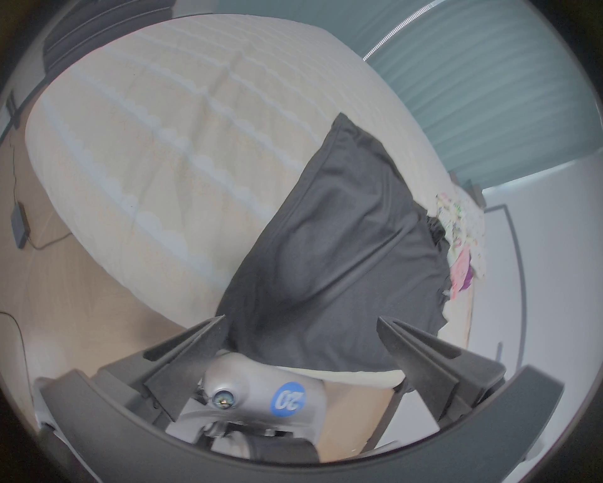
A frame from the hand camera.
When the surface at x=336, y=237 and the surface at x=218, y=283 are compared by distance to the camera, the closer is the surface at x=218, y=283.
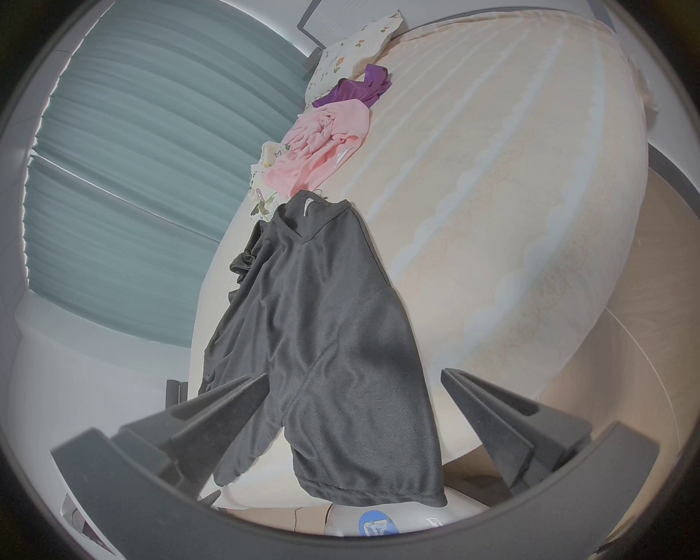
When the surface at x=346, y=339 and the surface at x=392, y=361 are compared by distance to the camera, the closer is the surface at x=392, y=361.
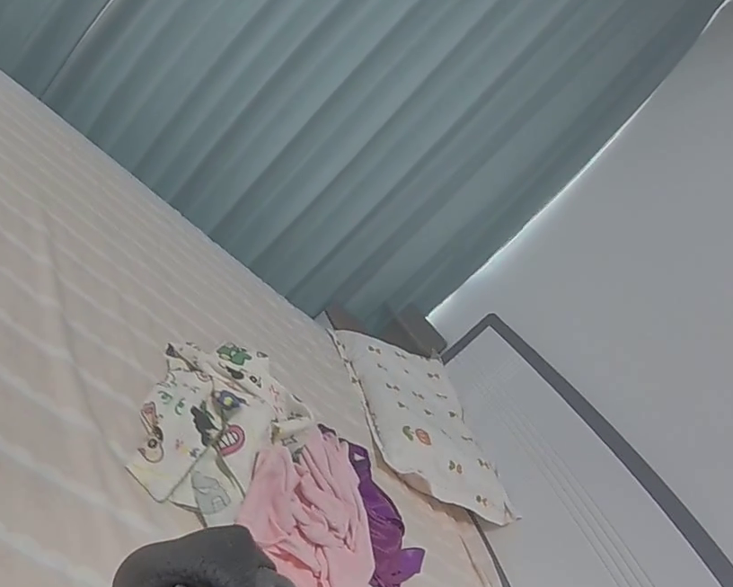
When the surface at x=604, y=221 and the surface at x=197, y=81 are compared by distance to the camera, the closer is the surface at x=197, y=81.
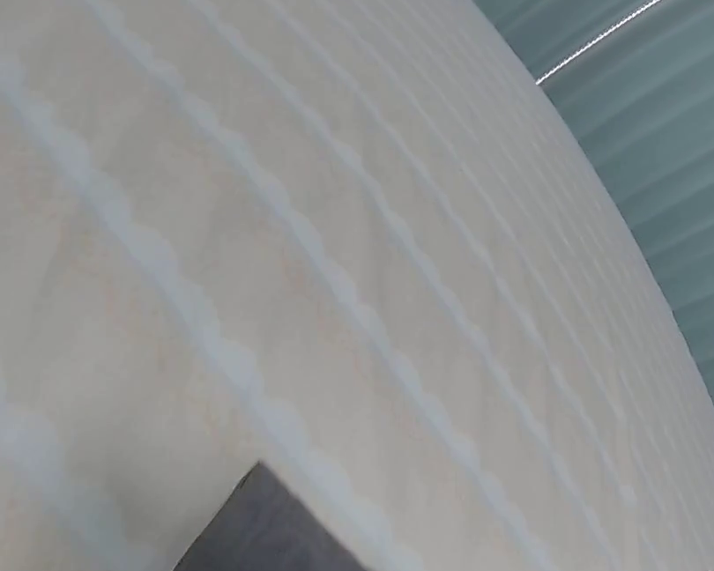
When the surface at x=607, y=439 and the surface at x=588, y=243 are compared by distance to the camera, the closer is the surface at x=607, y=439.
